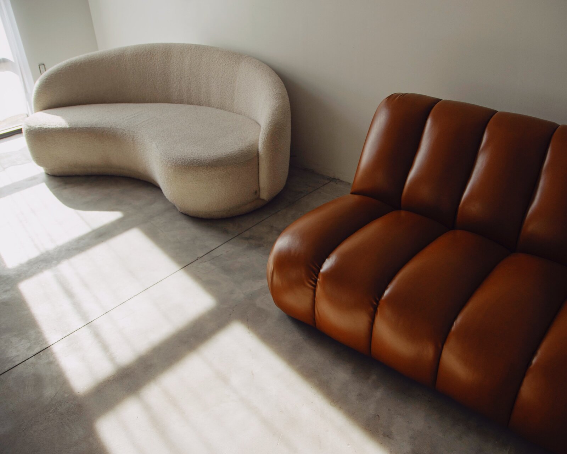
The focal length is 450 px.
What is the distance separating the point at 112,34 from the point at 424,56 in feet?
9.73

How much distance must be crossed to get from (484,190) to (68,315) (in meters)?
1.78

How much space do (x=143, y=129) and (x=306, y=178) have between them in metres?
1.06

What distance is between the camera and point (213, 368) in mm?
1683

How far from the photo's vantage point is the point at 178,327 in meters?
1.86

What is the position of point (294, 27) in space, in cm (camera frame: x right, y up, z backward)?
(7, 121, -274)

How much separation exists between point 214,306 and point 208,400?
473mm

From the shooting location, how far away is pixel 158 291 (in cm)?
205

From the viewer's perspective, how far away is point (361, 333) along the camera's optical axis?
5.16ft

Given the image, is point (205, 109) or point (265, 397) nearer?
point (265, 397)

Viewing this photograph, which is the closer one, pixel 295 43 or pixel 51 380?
pixel 51 380

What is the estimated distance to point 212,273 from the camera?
215 centimetres

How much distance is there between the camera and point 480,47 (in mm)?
2107

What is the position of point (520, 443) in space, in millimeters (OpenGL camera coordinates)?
(731, -668, -1400)

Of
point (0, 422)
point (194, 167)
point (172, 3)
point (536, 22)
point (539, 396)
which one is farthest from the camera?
point (172, 3)

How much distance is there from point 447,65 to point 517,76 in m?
0.33

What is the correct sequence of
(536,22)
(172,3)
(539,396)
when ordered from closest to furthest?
(539,396)
(536,22)
(172,3)

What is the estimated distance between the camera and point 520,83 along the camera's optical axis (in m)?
2.06

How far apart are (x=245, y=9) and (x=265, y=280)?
1.85 meters

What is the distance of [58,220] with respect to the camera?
2561 mm

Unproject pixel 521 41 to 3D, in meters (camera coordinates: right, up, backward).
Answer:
(1.04, 0.81, -1.99)

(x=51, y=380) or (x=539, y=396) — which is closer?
(x=539, y=396)

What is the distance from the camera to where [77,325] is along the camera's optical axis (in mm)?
1883
